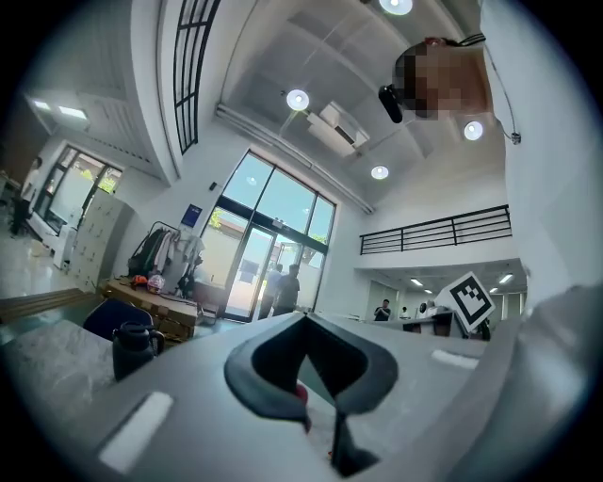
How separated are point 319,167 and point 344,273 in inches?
131.33

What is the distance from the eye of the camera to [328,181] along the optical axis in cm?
422.8

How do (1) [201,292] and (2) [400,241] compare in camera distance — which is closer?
(1) [201,292]

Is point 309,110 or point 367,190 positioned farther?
point 367,190

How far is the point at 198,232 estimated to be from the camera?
8.068ft

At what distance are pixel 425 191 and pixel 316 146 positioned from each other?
371.7 cm

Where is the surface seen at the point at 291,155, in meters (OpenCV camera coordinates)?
(-0.321, -2.468, 3.637)

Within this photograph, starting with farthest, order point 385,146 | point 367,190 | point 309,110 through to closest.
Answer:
point 367,190
point 385,146
point 309,110

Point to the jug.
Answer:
(131, 345)

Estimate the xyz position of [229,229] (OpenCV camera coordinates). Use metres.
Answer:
(-1.694, -0.325, 3.065)

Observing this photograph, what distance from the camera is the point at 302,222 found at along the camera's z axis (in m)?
4.194

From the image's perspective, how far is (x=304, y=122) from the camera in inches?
134.97

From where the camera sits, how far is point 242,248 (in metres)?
3.170

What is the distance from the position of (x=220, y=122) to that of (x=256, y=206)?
2.616m

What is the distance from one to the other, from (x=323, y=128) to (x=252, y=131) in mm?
1832

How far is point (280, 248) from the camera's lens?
12.237ft

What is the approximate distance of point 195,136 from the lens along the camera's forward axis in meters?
2.313

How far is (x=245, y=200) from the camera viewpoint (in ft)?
10.927
